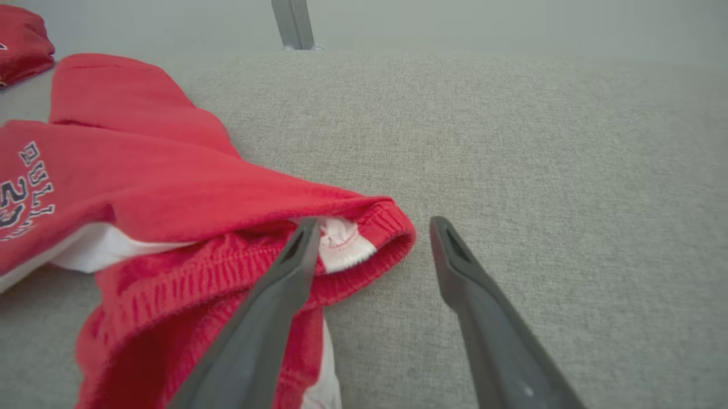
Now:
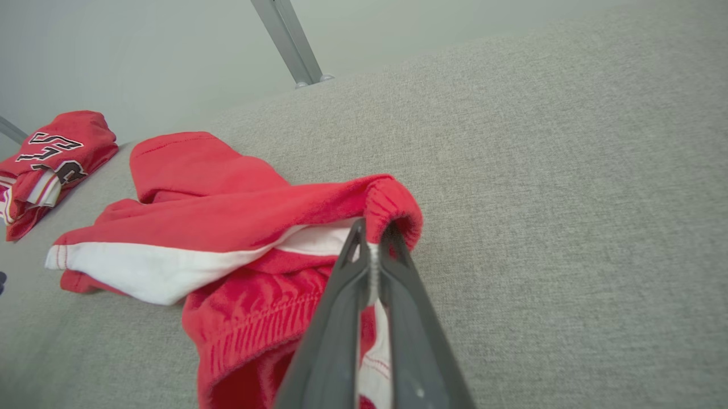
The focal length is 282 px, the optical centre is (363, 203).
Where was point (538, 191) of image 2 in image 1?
[526, 233]
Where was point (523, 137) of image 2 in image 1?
[519, 168]
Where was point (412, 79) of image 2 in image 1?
[411, 73]
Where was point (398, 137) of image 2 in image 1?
[384, 133]
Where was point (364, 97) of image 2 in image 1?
[355, 78]
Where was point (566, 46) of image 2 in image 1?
[575, 84]
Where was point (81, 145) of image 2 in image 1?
[4, 48]
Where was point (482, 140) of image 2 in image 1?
[475, 160]
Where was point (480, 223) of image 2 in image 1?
hidden
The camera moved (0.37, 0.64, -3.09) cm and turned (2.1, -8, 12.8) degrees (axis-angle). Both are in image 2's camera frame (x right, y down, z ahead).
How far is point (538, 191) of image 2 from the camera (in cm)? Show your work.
Same point in image 1: (526, 233)
Lens distortion: small
With the camera's turn undone = (526, 233) rotated by (-2.1, 8, -12.8) degrees = (588, 202)
Shift in x = 588 - 538 = 50 px
Pixels from centre = 588 - 363 = 225 px
Depth = (focal length × move right - pixels from centre × move ahead) / shift = (282 × 0.37 - 225 × (-3.09)) / 50 = (104.34 - (-695.25)) / 50 = 799.59 / 50 = 16.0 cm
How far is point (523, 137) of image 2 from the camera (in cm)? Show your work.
Same point in image 1: (519, 168)
Lens distortion: small
With the camera's turn undone = (519, 168) rotated by (-2.1, 8, -12.8) degrees = (562, 135)
Shift in x = 562 - 523 = 39 px
Pixels from centre = 562 - 363 = 199 px
Depth = (focal length × move right - pixels from centre × move ahead) / shift = (282 × 0.37 - 199 × (-3.09)) / 39 = (104.34 - (-614.91)) / 39 = 719.25 / 39 = 18.4 cm
